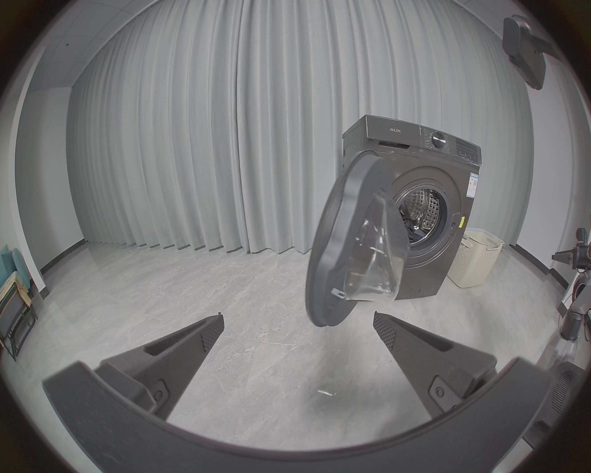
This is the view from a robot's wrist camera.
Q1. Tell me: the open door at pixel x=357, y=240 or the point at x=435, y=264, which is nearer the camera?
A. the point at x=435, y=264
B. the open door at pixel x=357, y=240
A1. B. the open door at pixel x=357, y=240

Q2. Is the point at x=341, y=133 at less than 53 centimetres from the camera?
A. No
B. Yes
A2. A. No

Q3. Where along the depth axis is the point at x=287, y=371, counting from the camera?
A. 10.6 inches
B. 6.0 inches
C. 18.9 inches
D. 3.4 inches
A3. C. 18.9 inches

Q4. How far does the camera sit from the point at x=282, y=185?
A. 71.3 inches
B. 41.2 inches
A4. B. 41.2 inches

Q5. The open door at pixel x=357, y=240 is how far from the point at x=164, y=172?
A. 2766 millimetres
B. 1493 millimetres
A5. B. 1493 millimetres

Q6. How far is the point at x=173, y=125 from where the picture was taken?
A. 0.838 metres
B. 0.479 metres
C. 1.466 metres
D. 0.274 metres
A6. A. 0.838 metres

